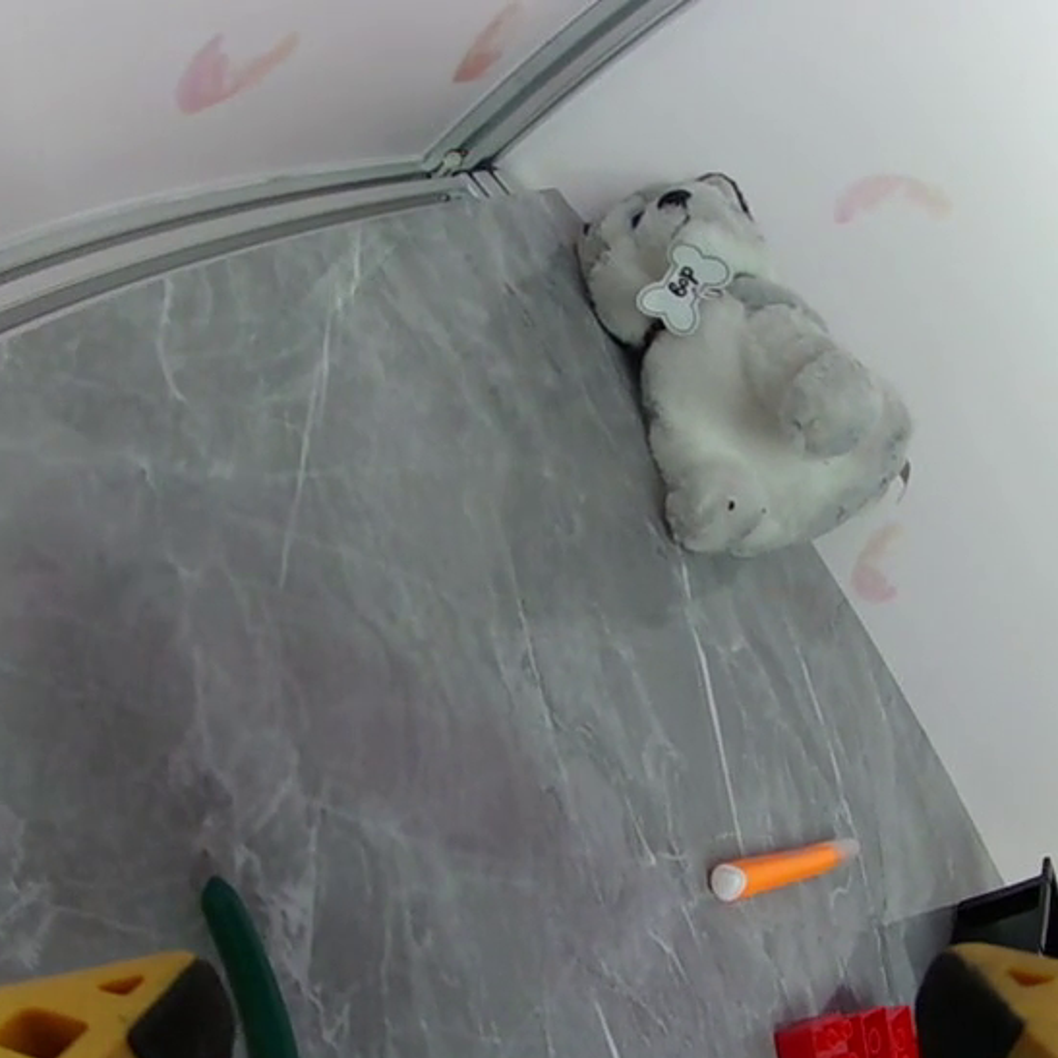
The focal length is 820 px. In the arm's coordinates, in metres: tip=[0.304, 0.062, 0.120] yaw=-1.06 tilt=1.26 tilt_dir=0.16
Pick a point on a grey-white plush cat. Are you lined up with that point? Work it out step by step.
Grey-white plush cat: pixel (662, 264)
Where the gripper would land if it went straight down: (222, 1020)
Error right in the picture ≈ 0.113 m
Error up in the picture ≈ 0.359 m
Picture right, in the arm's axes = (cos(yaw), sin(yaw)) = (cos(-1.06), sin(-1.06)) = (0.489, -0.872)
Picture up, in the arm's axes = (-sin(yaw), cos(yaw)) = (0.872, 0.489)
Move = error right × picture right + error up × picture up = 0.113 × (0.489, -0.872) + 0.359 × (0.872, 0.489) = (0.368, 0.077) m
Target = tip + move = (0.304, 0.062) + (0.368, 0.077) = (0.672, 0.139) m
Distance to move = √(0.368² + 0.077²) = 0.376 m
Lined up (within 0.02 m)? 0.376 ≥ 0.02, so no
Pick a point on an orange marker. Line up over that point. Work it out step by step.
Orange marker: pixel (749, 875)
Where the gripper would land if it went straight down: (222, 1020)
Error right in the picture ≈ 0.205 m
Error up in the picture ≈ 0.081 m
Picture right, in the arm's axes = (cos(yaw), sin(yaw)) = (cos(-1.06), sin(-1.06)) = (0.489, -0.872)
Picture up, in the arm's axes = (-sin(yaw), cos(yaw)) = (0.872, 0.489)
Move = error right × picture right + error up × picture up = 0.205 × (0.489, -0.872) + 0.081 × (0.872, 0.489) = (0.171, -0.139) m
Target = tip + move = (0.304, 0.062) + (0.171, -0.139) = (0.475, -0.077) m
Distance to move = √(0.171² + (-0.139)²) = 0.220 m
Lined up to begin with (within 0.02 m)? 0.220 ≥ 0.02, so no
